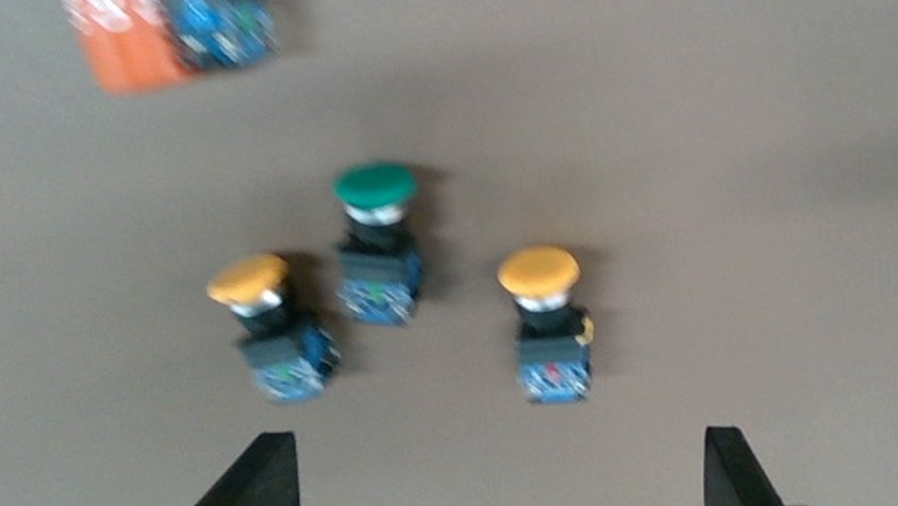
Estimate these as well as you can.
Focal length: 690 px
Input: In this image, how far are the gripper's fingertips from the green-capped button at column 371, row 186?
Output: Approximately 19.6 centimetres
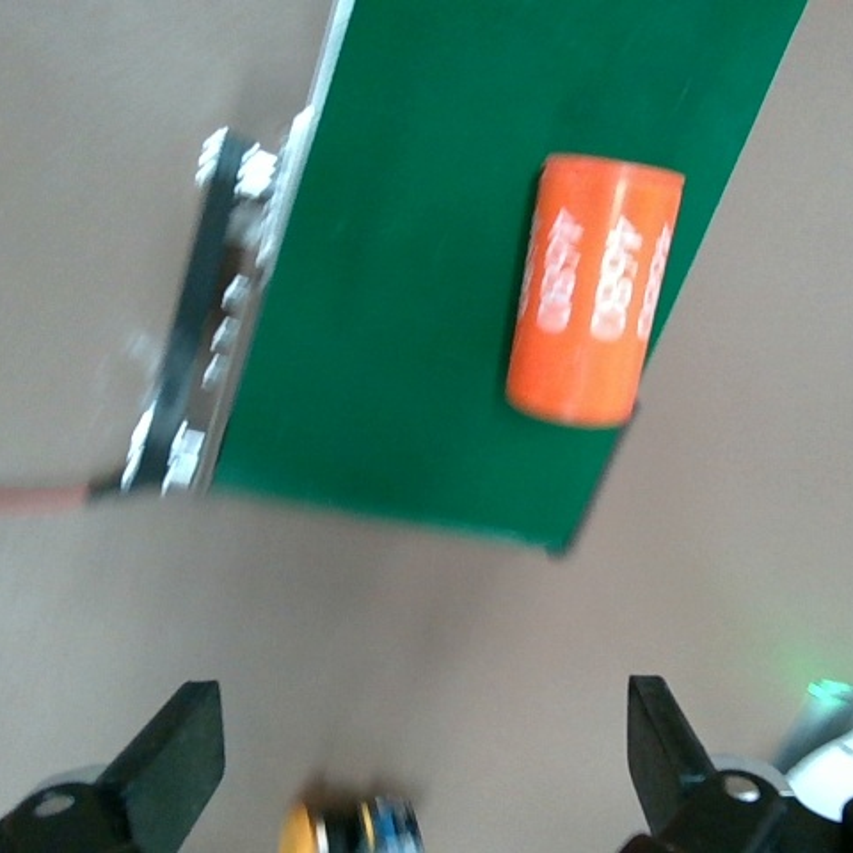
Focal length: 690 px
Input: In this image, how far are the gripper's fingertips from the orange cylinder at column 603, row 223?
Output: Approximately 15.4 centimetres
